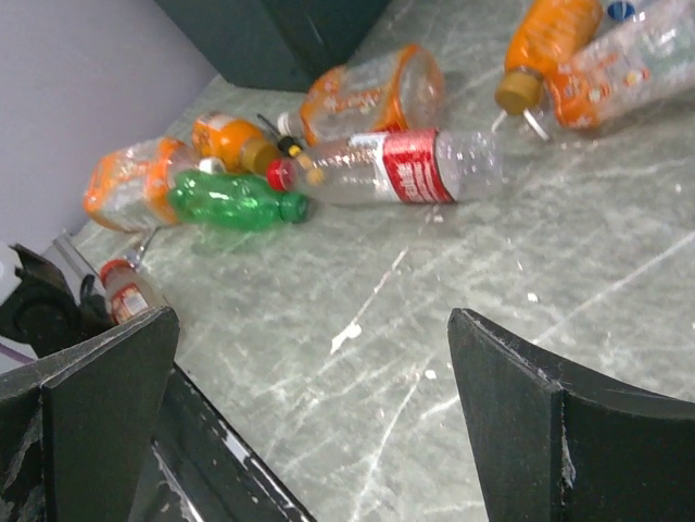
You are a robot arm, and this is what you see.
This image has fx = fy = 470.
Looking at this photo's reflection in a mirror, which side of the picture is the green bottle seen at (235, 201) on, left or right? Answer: right
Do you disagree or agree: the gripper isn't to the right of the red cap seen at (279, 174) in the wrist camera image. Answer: disagree
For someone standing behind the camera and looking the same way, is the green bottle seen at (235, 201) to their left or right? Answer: left
